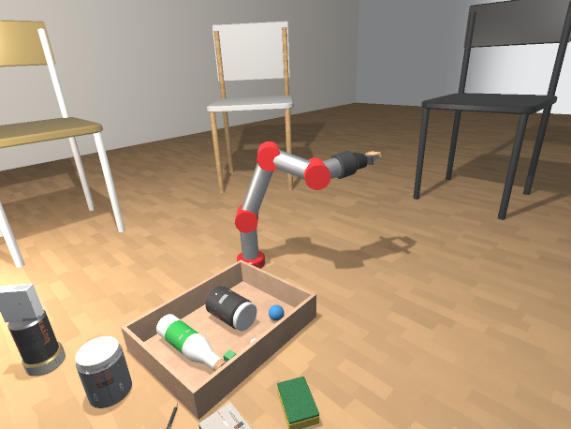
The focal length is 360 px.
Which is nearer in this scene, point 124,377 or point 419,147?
point 124,377

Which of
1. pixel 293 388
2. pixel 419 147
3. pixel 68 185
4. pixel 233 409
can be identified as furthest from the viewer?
pixel 68 185

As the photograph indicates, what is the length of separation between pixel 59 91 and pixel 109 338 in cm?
130.5

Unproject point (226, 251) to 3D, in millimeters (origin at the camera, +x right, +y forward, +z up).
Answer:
(-223, 1351, -141)

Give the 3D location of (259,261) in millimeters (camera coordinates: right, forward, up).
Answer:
(-88, 1212, -162)

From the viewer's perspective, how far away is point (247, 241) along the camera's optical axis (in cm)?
118.8

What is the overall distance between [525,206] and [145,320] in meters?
1.641

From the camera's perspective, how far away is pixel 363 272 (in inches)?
46.60

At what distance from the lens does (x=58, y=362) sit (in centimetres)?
85.3

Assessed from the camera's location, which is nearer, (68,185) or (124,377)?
(124,377)

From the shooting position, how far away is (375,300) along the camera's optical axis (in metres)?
1.045

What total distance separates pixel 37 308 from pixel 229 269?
493mm

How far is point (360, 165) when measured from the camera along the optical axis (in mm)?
1055

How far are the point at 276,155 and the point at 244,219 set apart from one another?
0.770 feet

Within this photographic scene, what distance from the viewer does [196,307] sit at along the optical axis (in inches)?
40.58

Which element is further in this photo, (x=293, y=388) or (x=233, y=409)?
(x=293, y=388)

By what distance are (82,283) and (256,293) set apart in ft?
1.969

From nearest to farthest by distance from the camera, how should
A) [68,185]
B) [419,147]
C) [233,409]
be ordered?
1. [233,409]
2. [419,147]
3. [68,185]

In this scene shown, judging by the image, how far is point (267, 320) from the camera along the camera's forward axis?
977 millimetres

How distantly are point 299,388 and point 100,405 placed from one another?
417 mm

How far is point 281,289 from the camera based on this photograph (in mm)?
1038

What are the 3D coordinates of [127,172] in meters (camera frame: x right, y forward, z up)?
(-1.075, 2.414, 0.283)

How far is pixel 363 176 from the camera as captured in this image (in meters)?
2.118
